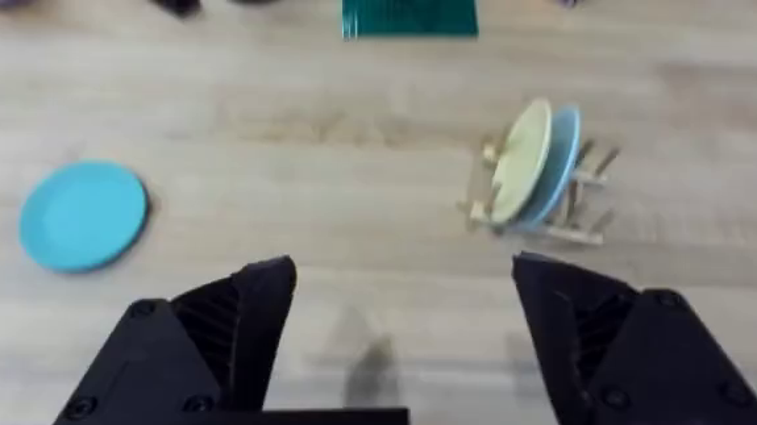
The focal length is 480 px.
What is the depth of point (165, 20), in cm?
56.1
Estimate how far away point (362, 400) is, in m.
0.413
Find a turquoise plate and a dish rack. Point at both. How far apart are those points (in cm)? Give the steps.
Turquoise plate: at (84, 213), depth ≈ 46.0 cm
Dish rack: at (565, 217), depth ≈ 48.3 cm
Difference in the image plane ≈ 46.7 cm
Depth difference = 48.3 − 46.0 = 2.3 cm
Distance = √(difference in the image plane² + depth difference²) = √(46.7² + 2.3²) = 46.8 cm
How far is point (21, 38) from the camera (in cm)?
54.2
